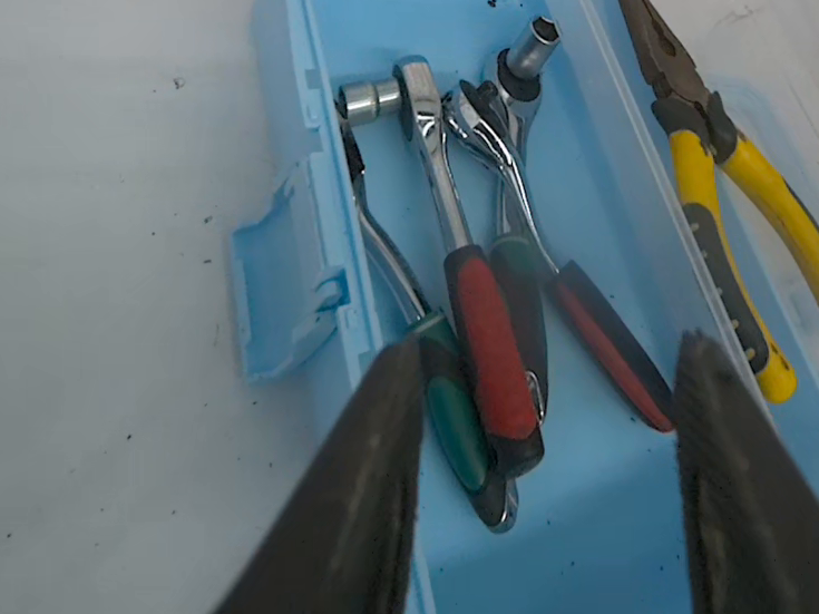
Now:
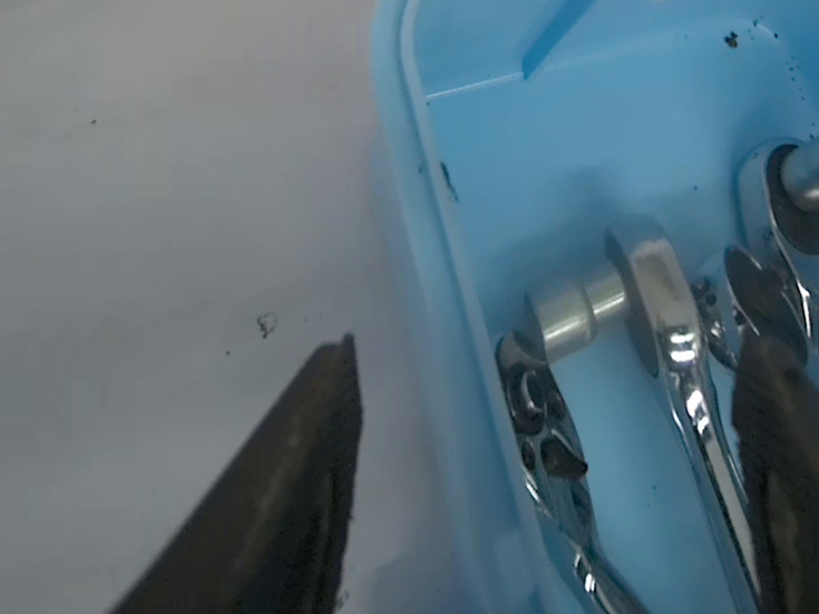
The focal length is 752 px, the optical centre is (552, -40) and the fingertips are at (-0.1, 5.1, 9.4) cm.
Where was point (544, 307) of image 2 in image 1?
[351, 92]
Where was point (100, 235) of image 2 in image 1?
[84, 23]
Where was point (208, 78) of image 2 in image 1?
out of view
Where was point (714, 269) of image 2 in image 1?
[453, 86]
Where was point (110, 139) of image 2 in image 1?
out of view
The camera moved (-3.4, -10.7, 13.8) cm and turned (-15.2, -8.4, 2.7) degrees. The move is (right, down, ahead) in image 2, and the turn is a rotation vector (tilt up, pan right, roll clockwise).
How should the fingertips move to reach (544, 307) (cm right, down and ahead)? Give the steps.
Same point in image 1: (351, 92)
Lens distortion: small
With the camera's turn undone = (351, 92) rotated by (15.2, 8.4, -2.7) degrees = (469, -104)
Shift in y = -104 − 307 = -411 px
Pixels from centre = -104 − (-40) = -64 px
Depth = (focal length × move down − pixels from centre × move ahead) ÷ shift = (752 × (-10.7) − (-64) × 13.8) ÷ (-411) = (-8046.4 − (-883.2)) ÷ (-411) = -7163.2 ÷ (-411) = 17.4 cm
Right of the camera ≈ -0.2 cm
Down from the camera ≈ 7.5 cm
From the fingertips = (right, down, depth) − fingertips = (-0.2, 7.5, 17.4) − (-0.1, 5.1, 9.4) = (-0.1, 2.4, 8.0) cm
Between the fingers? no
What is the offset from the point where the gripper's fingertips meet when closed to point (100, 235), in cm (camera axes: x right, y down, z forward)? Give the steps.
Same point in image 1: (84, 23)
Lens distortion: small
With the camera's turn undone = (84, 23) rotated by (15.2, 8.4, -2.7) degrees = (221, -157)
Shift in y = -157 − 235 = -392 px
Pixels from centre = -157 − (-40) = -117 px
Depth = (focal length × move down − pixels from centre × move ahead) ÷ shift = (752 × (-10.7) − (-117) × 13.8) ÷ (-392) = (-8046.4 − (-1614.6)) ÷ (-392) = -6431.8 ÷ (-392) = 16.4 cm
Right of the camera ≈ -9.9 cm
Down from the camera ≈ 5.6 cm
From the fingertips = (right, down, depth) − fingertips = (-9.9, 5.6, 16.4) − (-0.1, 5.1, 9.4) = (-9.8, 0.5, 7.0) cm
Between the fingers? no
